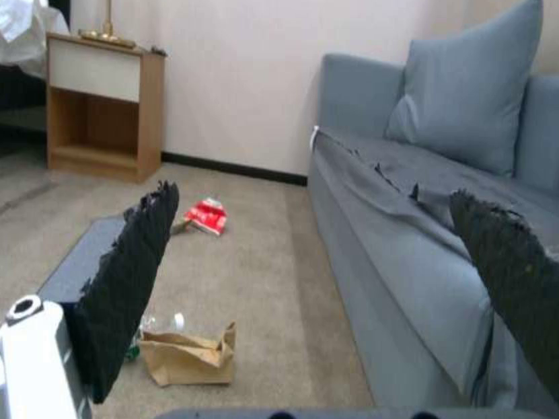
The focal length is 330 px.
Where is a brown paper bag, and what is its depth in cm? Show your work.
Position in the image: (188, 358)
Edge pixels: (145, 362), (234, 352)
Size in the image = sqrt((234 - 145)**2 + (362 - 352)**2) = 90 px
Physical size ~ 16.5 cm
Distance from the camera = focal length * physical size / size in the image = 330 * 16.5 / 90 = 60.5 cm
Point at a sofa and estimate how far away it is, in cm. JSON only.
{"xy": [399, 242], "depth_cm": 53.7}
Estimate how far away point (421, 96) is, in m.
1.45
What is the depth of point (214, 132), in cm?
182.7
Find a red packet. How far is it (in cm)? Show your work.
Position in the image: (206, 216)
Edge pixels: (189, 208), (226, 220)
Size in the image = sqrt((226 - 189)**2 + (220 - 208)**2) = 39 px
Physical size ~ 14.7 cm
Distance from the camera = focal length * physical size / size in the image = 330 * 14.7 / 39 = 124.4 cm
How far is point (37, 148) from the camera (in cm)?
163.5
